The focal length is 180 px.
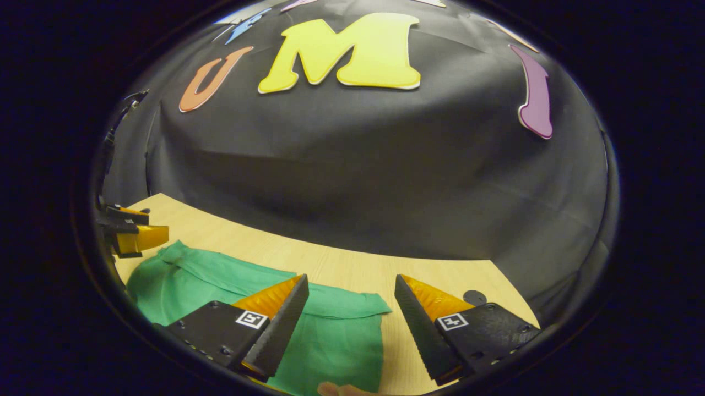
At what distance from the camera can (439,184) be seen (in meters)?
0.30

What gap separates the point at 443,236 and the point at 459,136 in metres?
0.23

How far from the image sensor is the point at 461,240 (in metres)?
0.35

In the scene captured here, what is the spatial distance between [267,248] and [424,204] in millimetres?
324

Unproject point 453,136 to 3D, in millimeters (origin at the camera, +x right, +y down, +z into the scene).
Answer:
(187, -163, 262)

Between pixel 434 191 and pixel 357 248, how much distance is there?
0.701ft

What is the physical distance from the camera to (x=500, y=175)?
269 millimetres

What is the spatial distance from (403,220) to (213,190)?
0.49 metres

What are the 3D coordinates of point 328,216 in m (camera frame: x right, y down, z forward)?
(-0.044, 0.003, 0.370)

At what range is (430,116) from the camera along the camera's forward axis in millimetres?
256

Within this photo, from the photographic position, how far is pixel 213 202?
1.337 ft

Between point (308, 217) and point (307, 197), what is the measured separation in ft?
0.17

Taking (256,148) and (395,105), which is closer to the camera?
(395,105)

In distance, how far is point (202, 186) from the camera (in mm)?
389

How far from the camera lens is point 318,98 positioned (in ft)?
0.90

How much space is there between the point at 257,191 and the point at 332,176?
182 mm

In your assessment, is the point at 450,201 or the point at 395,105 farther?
the point at 450,201

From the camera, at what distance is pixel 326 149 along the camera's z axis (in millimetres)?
313

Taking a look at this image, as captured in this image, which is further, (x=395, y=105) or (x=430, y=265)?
(x=430, y=265)

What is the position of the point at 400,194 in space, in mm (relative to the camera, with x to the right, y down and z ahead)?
(94, -44, 326)

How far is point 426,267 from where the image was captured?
0.34 metres
